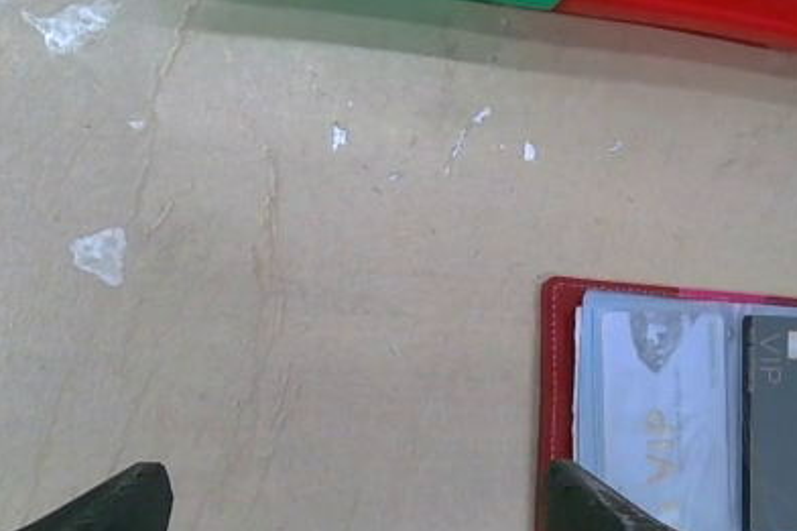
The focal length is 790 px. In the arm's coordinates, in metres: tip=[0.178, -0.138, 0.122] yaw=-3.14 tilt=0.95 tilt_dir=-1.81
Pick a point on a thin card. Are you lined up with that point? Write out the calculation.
Thin card: at (663, 359)
Spot straight below the gripper: (256, 450)
Offset right in the picture ~ 0.147 m
Offset up in the picture ~ 0.032 m
Picture right, in the arm's axes = (cos(yaw), sin(yaw)) = (cos(-3.14), sin(-3.14)) = (-1.000, -0.002)
Picture up, in the arm's axes = (-sin(yaw), cos(yaw)) = (0.002, -1.000)
Move = offset right * picture right + offset up * picture up = 0.147 * (-1.000, -0.002) + 0.032 * (0.002, -1.000) = (-0.147, -0.032) m
Target = tip + move = (0.178, -0.138) + (-0.147, -0.032) = (0.031, -0.170) m
Length of the move = sqrt((-0.147)**2 + (-0.032)**2) = 0.150 m
Lined up (within 0.02 m)? 0.150 >= 0.02, so no
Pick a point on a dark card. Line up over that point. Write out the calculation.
Dark card: at (795, 355)
Spot straight below the gripper: (256, 450)
Offset right in the picture ~ 0.209 m
Offset up in the picture ~ 0.035 m
Picture right, in the arm's axes = (cos(yaw), sin(yaw)) = (cos(-3.14), sin(-3.14)) = (-1.000, -0.002)
Picture up, in the arm's axes = (-sin(yaw), cos(yaw)) = (0.002, -1.000)
Move = offset right * picture right + offset up * picture up = 0.209 * (-1.000, -0.002) + 0.035 * (0.002, -1.000) = (-0.209, -0.035) m
Target = tip + move = (0.178, -0.138) + (-0.209, -0.035) = (-0.031, -0.173) m
Length of the move = sqrt((-0.209)**2 + (-0.035)**2) = 0.212 m
Lined up to begin with (within 0.02 m)? 0.212 >= 0.02, so no
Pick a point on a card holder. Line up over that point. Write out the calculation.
Card holder: at (726, 409)
Spot straight below the gripper: (256, 450)
Offset right in the picture ~ 0.176 m
Offset up in the picture ~ 0.013 m
Picture right, in the arm's axes = (cos(yaw), sin(yaw)) = (cos(-3.14), sin(-3.14)) = (-1.000, -0.002)
Picture up, in the arm's axes = (-sin(yaw), cos(yaw)) = (0.002, -1.000)
Move = offset right * picture right + offset up * picture up = 0.176 * (-1.000, -0.002) + 0.013 * (0.002, -1.000) = (-0.176, -0.013) m
Target = tip + move = (0.178, -0.138) + (-0.176, -0.013) = (0.002, -0.151) m
Length of the move = sqrt((-0.176)**2 + (-0.013)**2) = 0.176 m
Lined up to begin with (within 0.02 m)? 0.176 >= 0.02, so no
